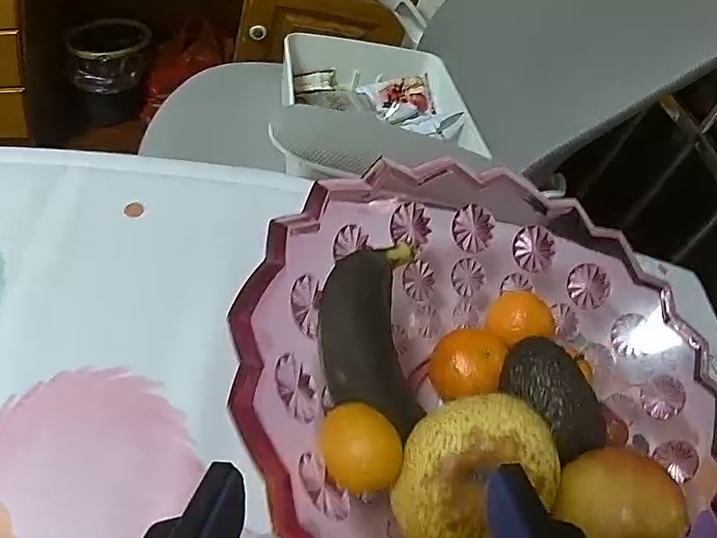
Which way would a fan aimed from the brownish fruit located at <617, 493> at the orange located at <359, 443> push the air, right or left as seen by the camera?
[A] right [B] left

[B] left

Which side of the brownish fruit located at <617, 493>, right or left in the camera view, faces away from the orange located at <359, 443>?
[A] right [B] left

[A] right

